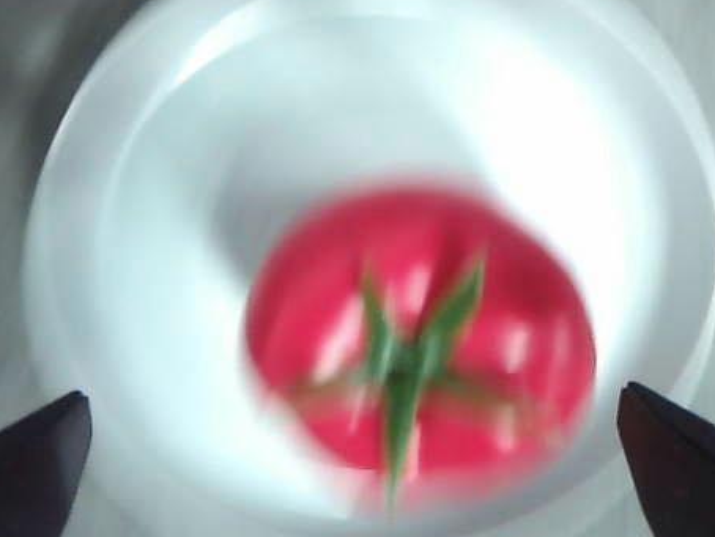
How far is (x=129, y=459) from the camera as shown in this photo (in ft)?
0.700

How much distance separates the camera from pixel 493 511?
0.733 feet

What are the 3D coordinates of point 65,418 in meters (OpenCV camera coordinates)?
(-0.046, 0.023, 0.113)

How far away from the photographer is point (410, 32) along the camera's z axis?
7.54 inches

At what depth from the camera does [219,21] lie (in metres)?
0.184

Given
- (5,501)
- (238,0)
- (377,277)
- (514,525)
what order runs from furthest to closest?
(514,525)
(238,0)
(377,277)
(5,501)

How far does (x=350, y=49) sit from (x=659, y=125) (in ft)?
0.283

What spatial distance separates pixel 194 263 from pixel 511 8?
0.111 meters

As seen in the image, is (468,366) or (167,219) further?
(167,219)

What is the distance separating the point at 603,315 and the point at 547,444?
0.065 m

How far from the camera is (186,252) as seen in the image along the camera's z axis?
0.667ft

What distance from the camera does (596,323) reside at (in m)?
0.216

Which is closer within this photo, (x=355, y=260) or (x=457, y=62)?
(x=355, y=260)

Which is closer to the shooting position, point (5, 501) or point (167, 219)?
point (5, 501)

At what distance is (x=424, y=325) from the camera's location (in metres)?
0.153

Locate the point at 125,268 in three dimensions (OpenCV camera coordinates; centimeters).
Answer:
(-6.5, 0.0, 20.1)

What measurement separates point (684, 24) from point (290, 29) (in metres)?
0.111

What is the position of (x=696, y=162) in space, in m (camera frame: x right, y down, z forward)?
(0.092, -0.029, 0.194)

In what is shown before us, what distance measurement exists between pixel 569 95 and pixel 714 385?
107 millimetres

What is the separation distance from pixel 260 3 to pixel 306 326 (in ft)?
0.287

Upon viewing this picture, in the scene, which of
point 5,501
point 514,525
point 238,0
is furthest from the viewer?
point 514,525

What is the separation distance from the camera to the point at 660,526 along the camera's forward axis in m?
0.110

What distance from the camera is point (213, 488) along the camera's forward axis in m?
0.217
